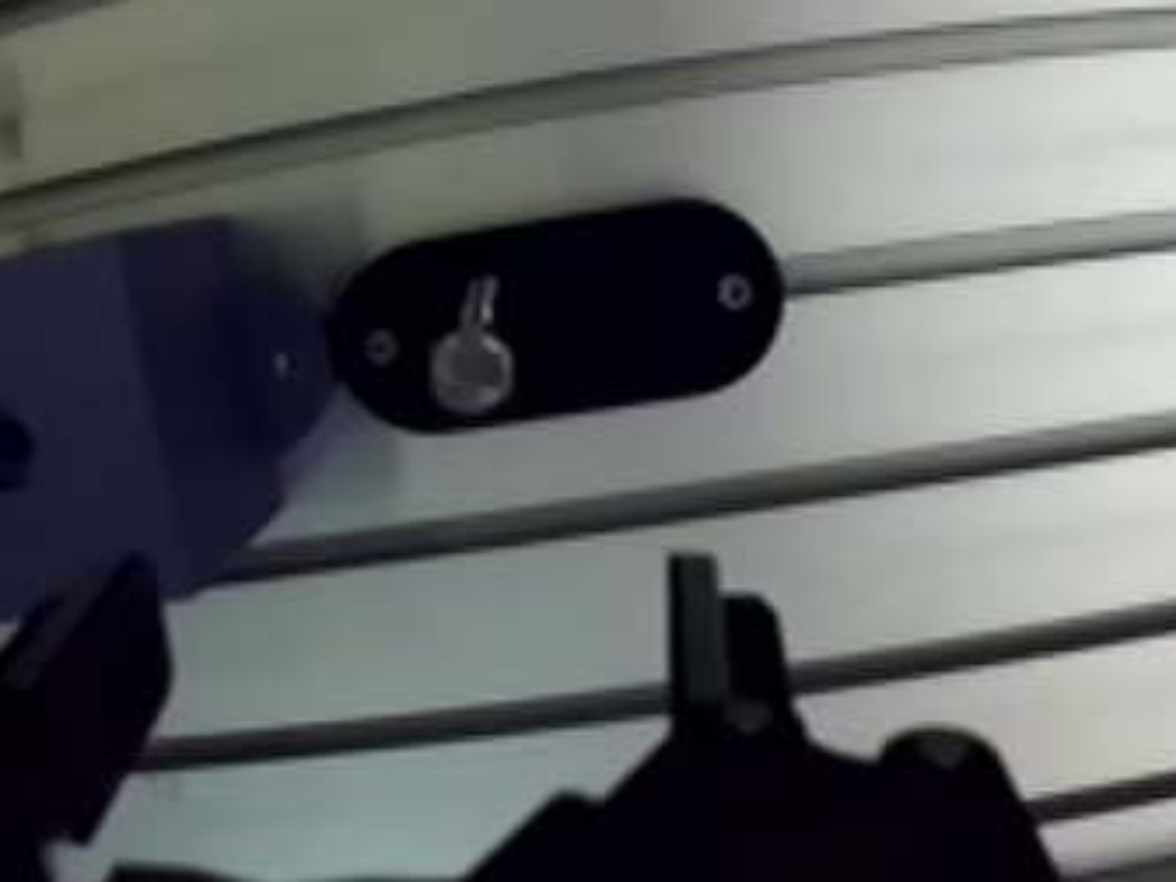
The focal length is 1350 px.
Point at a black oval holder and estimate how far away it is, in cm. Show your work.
Location: (642, 288)
Endpoints: (330, 355), (783, 281)
Size in the image = sqrt((783 - 330)**2 + (355 - 281)**2) = 459 px
Real size ~ 10.6 cm
Distance = focal length * real size / size in the image = 1350 * 10.6 / 459 = 31.2 cm
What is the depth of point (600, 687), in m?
0.339
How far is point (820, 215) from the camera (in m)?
0.310
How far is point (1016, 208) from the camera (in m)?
0.308
